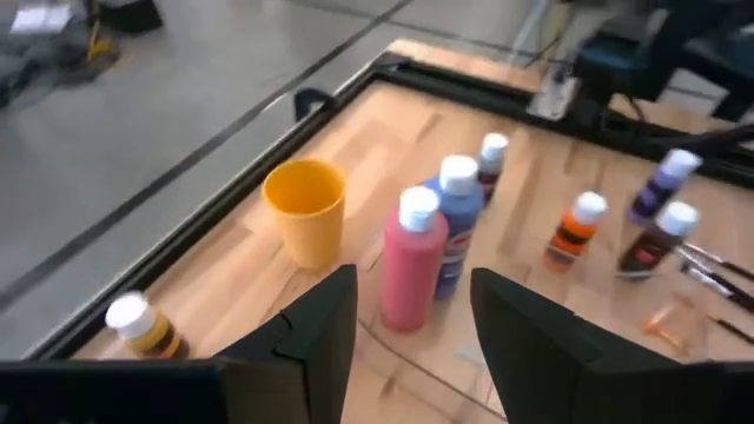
> Sweeping the blue bottle at pixel column 456, row 186 closer to the white cap at pixel column 130, row 317: fingers go on which side of the blue bottle at pixel column 456, row 186, right or left, in the camera view?
Right
> Seen from the camera, does reaching the pink bottle at pixel column 417, row 224 from its left put the hand between the white cap at pixel column 130, row 317 and the pink bottle at pixel column 417, row 224?
Yes
> Working up from the photo's lower edge, would the blue bottle at pixel column 456, row 186 be met later than the white cap at pixel column 130, row 317?
Yes
